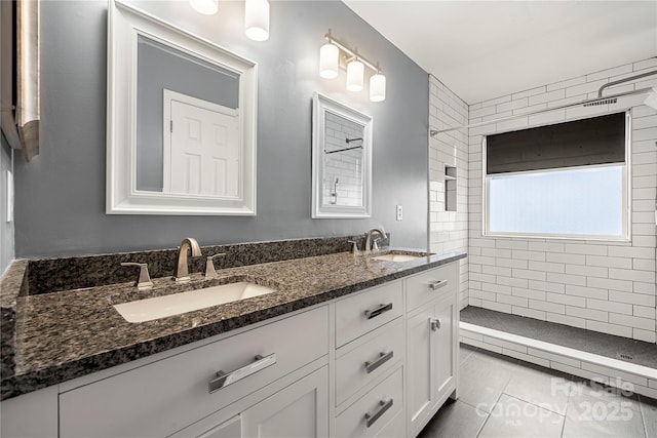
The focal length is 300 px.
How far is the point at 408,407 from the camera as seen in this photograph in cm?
134

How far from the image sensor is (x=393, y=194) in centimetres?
234

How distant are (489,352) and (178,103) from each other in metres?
2.78

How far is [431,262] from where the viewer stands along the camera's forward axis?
1478 mm

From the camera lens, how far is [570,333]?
2660 mm

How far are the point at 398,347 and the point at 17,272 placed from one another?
1.24 m

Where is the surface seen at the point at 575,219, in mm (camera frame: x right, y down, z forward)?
(2397, 0, 2904)

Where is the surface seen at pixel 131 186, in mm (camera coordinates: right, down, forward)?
(-684, -114, 1041)

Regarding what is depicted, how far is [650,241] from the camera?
98.0 inches

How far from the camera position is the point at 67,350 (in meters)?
0.50

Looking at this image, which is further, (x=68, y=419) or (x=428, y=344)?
(x=428, y=344)

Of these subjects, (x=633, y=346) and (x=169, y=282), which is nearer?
(x=169, y=282)

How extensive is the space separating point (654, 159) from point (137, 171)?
3671 millimetres

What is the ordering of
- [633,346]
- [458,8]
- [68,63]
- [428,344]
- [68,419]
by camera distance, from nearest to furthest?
[68,419], [68,63], [428,344], [458,8], [633,346]

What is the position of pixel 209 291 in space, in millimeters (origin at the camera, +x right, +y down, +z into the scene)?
(-420, 258, 1061)

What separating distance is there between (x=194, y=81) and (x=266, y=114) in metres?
0.34

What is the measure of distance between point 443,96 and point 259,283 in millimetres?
2828

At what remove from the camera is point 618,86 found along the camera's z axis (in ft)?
8.69

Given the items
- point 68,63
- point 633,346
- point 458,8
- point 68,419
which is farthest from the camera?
point 633,346

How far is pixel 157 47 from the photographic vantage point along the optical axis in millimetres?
1112

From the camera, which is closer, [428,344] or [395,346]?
[395,346]

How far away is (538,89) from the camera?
9.96 ft

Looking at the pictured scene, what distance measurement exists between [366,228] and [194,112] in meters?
1.30
